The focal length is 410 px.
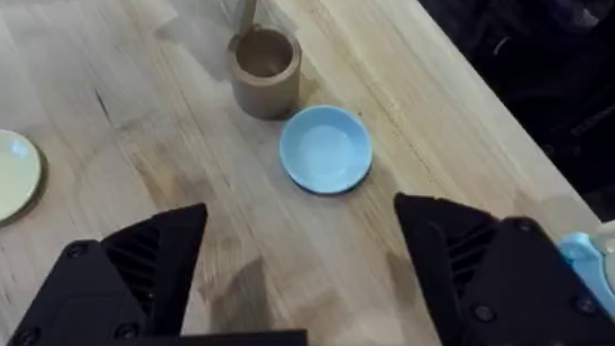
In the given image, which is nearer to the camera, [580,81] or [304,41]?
[304,41]

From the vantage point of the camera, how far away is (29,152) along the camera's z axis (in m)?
0.329

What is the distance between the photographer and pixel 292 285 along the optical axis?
322mm

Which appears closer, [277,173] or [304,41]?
[277,173]

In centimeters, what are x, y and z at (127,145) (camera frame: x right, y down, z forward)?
(-15.4, -2.3, 34.6)

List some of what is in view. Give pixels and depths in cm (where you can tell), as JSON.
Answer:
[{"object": "small plate", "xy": [324, 149], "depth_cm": 35.4}, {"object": "container", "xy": [265, 72]}]

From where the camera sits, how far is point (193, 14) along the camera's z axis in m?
0.391

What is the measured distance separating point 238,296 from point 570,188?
29.9 cm

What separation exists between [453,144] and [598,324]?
27.7 cm

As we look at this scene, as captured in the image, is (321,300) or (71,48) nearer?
(321,300)

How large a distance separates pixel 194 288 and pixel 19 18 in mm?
303

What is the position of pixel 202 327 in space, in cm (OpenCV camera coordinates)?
(-7.9, 11.6, 30.8)

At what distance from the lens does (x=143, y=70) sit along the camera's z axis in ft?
1.211

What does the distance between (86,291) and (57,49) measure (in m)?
0.339

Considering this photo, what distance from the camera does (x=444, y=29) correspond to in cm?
146.7

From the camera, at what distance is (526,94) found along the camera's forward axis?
99.5 cm

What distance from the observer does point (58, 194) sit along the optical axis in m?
0.329

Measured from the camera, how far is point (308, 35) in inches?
15.48
